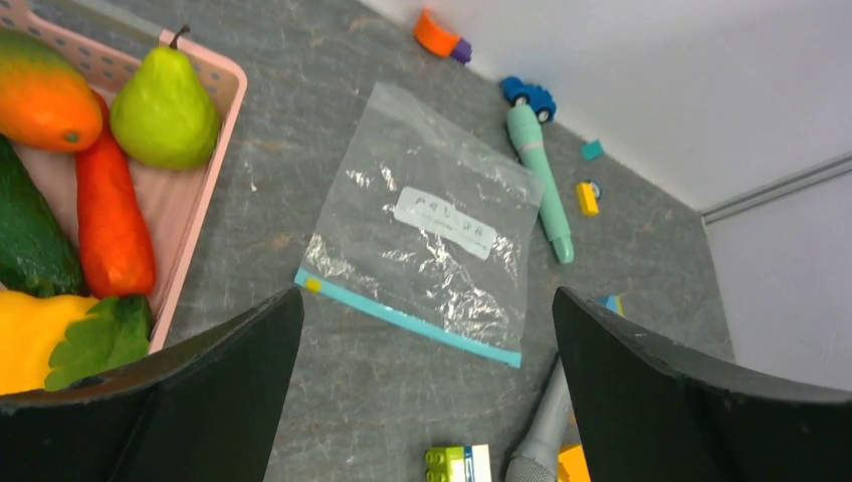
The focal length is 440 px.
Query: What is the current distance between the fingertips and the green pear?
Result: Roughly 27.3cm
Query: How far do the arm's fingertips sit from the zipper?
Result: Roughly 29.7cm
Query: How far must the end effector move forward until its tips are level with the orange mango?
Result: Roughly 16.0cm
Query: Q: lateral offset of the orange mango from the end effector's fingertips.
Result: Left by 24.2cm
